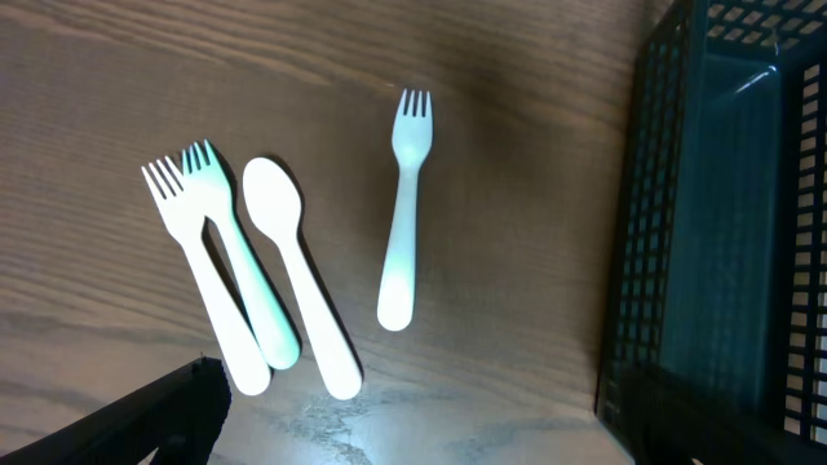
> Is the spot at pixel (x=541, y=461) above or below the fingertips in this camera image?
below
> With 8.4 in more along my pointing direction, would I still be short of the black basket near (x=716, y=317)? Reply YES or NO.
NO
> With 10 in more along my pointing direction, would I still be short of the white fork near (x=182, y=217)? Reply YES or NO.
NO
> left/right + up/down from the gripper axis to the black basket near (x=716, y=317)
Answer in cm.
19.4 right and 9.4 down
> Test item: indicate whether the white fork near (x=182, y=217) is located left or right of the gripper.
left
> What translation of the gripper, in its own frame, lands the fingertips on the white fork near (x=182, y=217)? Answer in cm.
14.9 left, 3.6 down and 17.3 forward
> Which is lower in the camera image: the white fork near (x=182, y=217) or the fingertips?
the fingertips
